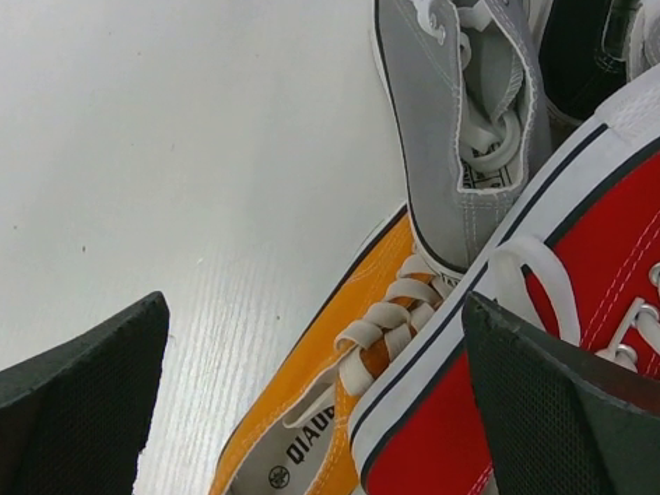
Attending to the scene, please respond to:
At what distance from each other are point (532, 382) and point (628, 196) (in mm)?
86

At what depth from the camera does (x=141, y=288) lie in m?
0.34

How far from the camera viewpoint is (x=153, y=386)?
0.14 meters

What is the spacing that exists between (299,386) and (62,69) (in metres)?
0.28

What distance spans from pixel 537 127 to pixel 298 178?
0.16m

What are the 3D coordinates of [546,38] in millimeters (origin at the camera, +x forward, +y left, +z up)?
(291, -116, 112)

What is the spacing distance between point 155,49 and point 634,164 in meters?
0.31

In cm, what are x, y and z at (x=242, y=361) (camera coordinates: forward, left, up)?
(32.1, 5.1, -6.7)

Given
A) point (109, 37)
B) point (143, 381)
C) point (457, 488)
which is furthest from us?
point (109, 37)

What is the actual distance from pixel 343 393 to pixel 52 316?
206mm

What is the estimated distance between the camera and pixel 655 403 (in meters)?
0.08

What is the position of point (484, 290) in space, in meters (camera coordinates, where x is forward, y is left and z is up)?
(0.186, -0.052, -0.014)

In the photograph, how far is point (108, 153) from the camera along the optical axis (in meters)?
0.36

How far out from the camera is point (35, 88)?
0.37 metres

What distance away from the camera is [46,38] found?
0.38 metres

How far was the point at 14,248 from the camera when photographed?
355mm

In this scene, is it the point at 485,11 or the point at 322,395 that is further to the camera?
the point at 322,395

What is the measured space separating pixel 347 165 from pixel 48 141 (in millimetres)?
206

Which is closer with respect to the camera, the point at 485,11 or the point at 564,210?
the point at 564,210

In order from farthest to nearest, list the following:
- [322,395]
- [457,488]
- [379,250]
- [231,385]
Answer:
[231,385] → [379,250] → [322,395] → [457,488]

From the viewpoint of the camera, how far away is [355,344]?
241mm

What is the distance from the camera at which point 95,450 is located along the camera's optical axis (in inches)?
4.03

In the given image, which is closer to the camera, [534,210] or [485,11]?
[534,210]
